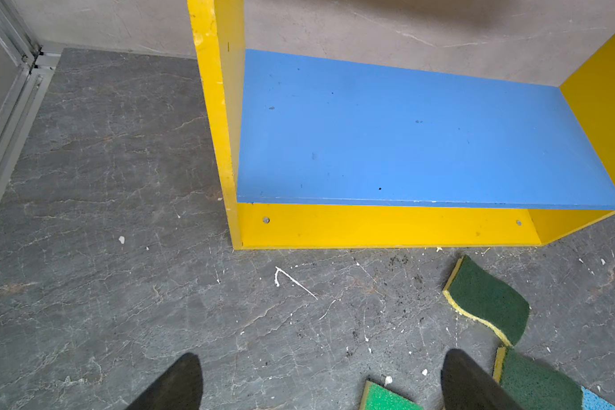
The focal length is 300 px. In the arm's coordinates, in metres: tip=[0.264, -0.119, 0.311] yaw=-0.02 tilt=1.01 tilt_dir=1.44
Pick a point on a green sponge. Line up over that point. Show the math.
Green sponge: at (480, 297)
Spot straight below the gripper: (273, 386)
Offset right in the image ≈ 0.280 m
Offset up in the image ≈ 0.101 m
Image right, in the arm's axes = (cos(yaw), sin(yaw)) = (cos(-0.02), sin(-0.02)) = (1.000, -0.020)
Image up, in the arm's axes = (-sin(yaw), cos(yaw)) = (0.020, 1.000)
Move = offset right * image right + offset up * image up = 0.280 * (1.000, -0.020) + 0.101 * (0.020, 1.000) = (0.282, 0.095) m
New position = tip + move = (0.264, -0.119) + (0.282, 0.095) = (0.546, -0.024) m
Length of the move = sqrt(0.282^2 + 0.095^2) = 0.298 m
Already lined up (within 0.02 m)? 0.298 >= 0.02, so no
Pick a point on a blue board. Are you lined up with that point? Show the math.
Blue board: at (355, 133)
Spot straight below the gripper: (273, 386)
Offset right in the image ≈ 0.069 m
Offset up in the image ≈ 0.239 m
Image right, in the arm's axes = (cos(yaw), sin(yaw)) = (cos(-0.02), sin(-0.02)) = (1.000, -0.020)
Image up, in the arm's axes = (-sin(yaw), cos(yaw)) = (0.020, 1.000)
Move = offset right * image right + offset up * image up = 0.069 * (1.000, -0.020) + 0.239 * (0.020, 1.000) = (0.074, 0.238) m
New position = tip + move = (0.264, -0.119) + (0.074, 0.238) = (0.338, 0.119) m
Length of the move = sqrt(0.074^2 + 0.238^2) = 0.249 m
Lined up (within 0.02 m)? 0.249 >= 0.02, so no
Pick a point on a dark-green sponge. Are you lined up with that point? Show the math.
Dark-green sponge: at (539, 387)
Spot straight below the gripper: (273, 386)
Offset right in the image ≈ 0.337 m
Offset up in the image ≈ -0.004 m
Image right, in the arm's axes = (cos(yaw), sin(yaw)) = (cos(-0.02), sin(-0.02)) = (1.000, -0.020)
Image up, in the arm's axes = (-sin(yaw), cos(yaw)) = (0.020, 1.000)
Move = offset right * image right + offset up * image up = 0.337 * (1.000, -0.020) + (-0.004) * (0.020, 1.000) = (0.337, -0.011) m
New position = tip + move = (0.264, -0.119) + (0.337, -0.011) = (0.601, -0.130) m
Length of the move = sqrt(0.337^2 + (-0.011)^2) = 0.337 m
Lined up (within 0.02 m)? 0.337 >= 0.02, so no
